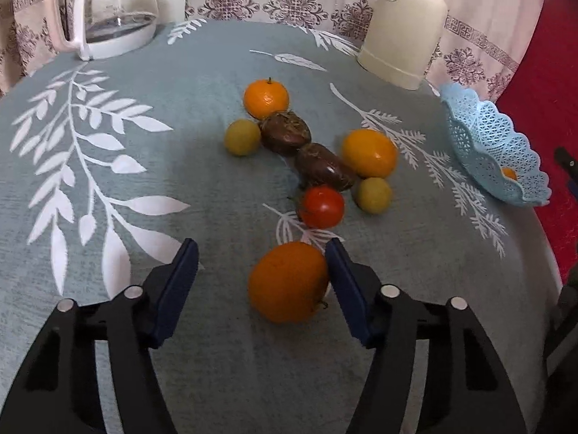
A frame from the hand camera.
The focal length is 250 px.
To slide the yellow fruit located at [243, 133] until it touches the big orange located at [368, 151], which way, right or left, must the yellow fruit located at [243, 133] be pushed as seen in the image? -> right
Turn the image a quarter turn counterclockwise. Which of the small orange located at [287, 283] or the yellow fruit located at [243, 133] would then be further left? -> the yellow fruit
